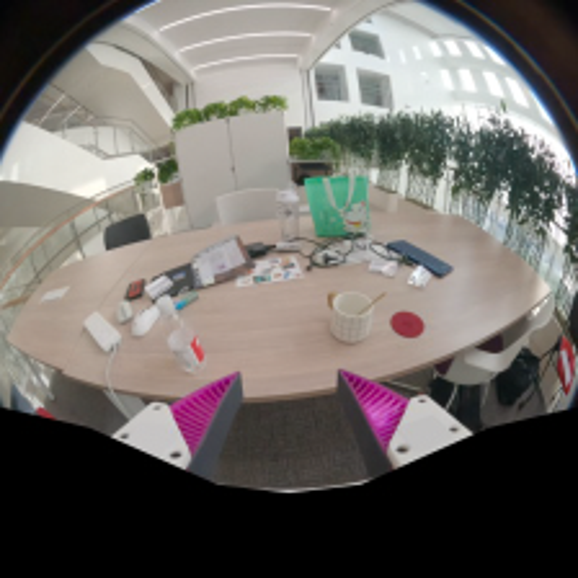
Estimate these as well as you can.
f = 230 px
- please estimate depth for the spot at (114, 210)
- 3364 mm or so.
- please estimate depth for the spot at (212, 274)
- 690 mm or so.
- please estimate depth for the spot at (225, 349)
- 456 mm or so.
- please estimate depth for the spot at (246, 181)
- 2813 mm or so.
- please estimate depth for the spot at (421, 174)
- 2502 mm or so.
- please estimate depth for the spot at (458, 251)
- 779 mm or so.
